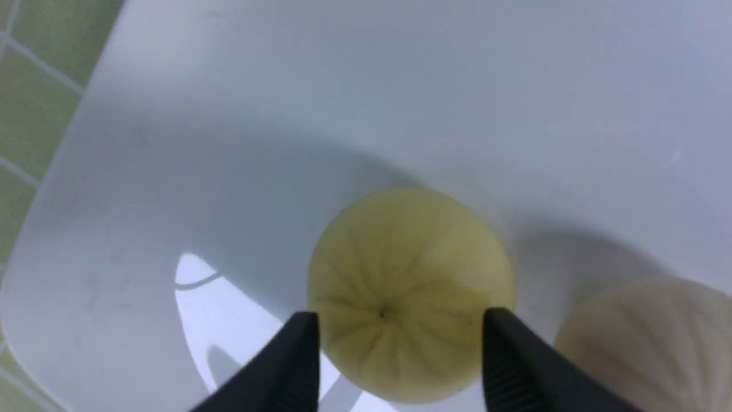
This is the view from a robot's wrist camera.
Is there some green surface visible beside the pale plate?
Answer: Yes, a green surface with light lines shows along the left side.
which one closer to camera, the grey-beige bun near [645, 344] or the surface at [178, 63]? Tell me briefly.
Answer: Going with the grey-beige bun near [645, 344].
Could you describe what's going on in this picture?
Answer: Two round, pleated bun-like items, one yellow and one pale beige, sit on a smooth pale plate or tray. Dark gripper fingers reach in from the bottom, and a green surface with light lines shows at the left. The image is a little blurry, with a bright reflection on the plate.
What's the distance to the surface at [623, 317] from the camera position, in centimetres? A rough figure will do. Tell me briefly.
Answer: Approximately 12 centimeters.
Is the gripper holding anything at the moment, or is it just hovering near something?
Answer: The dark gripper fingers are open on either side of the yellow bun-like item, but I can't tell whether they are touching it.
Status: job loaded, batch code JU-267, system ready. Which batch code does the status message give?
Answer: The batch code is JU-267.
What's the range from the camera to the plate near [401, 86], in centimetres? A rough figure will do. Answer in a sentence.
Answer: The depth is 15 centimeters.
